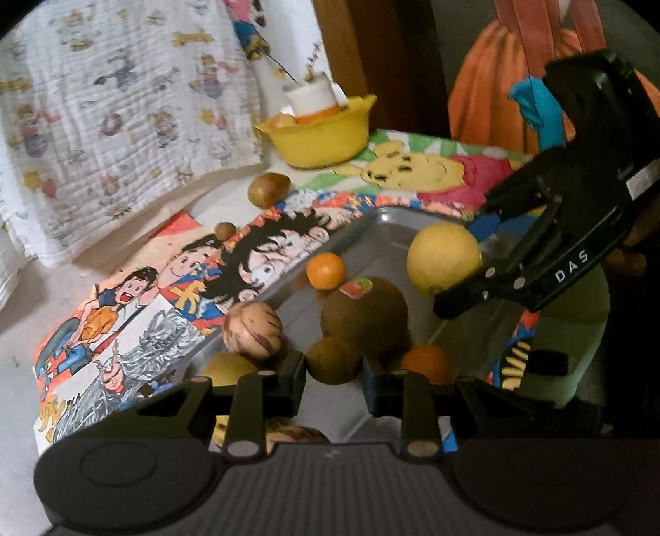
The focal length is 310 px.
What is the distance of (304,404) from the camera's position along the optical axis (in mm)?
205

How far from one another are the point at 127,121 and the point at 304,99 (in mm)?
287

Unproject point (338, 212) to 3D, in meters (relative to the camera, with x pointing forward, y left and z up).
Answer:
(0.388, -0.008, 0.094)

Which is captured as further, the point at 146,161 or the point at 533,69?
the point at 533,69

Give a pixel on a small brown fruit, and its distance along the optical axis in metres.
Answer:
[332, 357], 0.146 metres

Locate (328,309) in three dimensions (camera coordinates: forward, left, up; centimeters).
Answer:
(20.7, 0.3, -1.6)

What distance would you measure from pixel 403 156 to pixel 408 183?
0.344 ft

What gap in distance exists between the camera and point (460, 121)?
648mm

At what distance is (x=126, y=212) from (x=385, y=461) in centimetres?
46.4

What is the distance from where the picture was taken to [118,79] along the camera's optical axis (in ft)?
0.925

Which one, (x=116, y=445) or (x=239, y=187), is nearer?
(x=116, y=445)

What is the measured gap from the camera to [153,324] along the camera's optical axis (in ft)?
0.997

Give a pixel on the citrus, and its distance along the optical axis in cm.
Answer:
[441,256], 18.8 cm

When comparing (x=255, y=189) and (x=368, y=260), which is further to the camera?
(x=255, y=189)

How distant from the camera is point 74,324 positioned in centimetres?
33.6

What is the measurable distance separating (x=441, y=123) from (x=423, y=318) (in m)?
0.671

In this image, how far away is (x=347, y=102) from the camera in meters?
0.521

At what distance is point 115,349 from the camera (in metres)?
0.287

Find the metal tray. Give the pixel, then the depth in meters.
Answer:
(371,221), 0.340 meters

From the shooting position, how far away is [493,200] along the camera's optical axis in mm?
210
